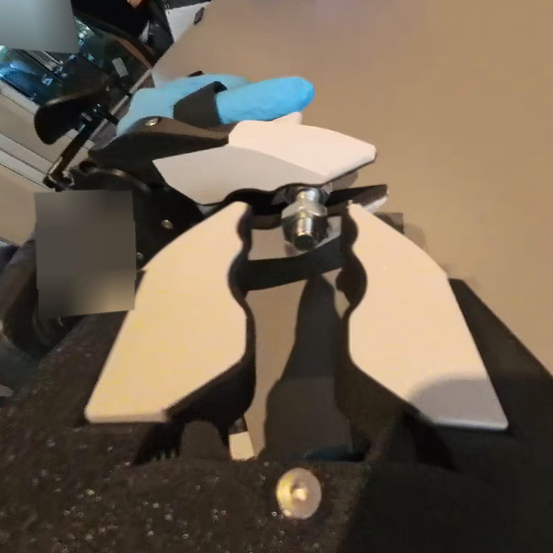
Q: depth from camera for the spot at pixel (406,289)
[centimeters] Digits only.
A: 9.0
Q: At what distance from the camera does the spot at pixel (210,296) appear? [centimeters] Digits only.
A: 8.9
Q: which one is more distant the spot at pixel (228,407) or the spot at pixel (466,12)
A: spot at pixel (466,12)
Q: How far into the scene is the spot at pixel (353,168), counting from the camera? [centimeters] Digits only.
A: 13.7
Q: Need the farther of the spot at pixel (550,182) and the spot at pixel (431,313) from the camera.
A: spot at pixel (550,182)
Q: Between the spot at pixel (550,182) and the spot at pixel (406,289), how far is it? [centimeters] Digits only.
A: 10.6
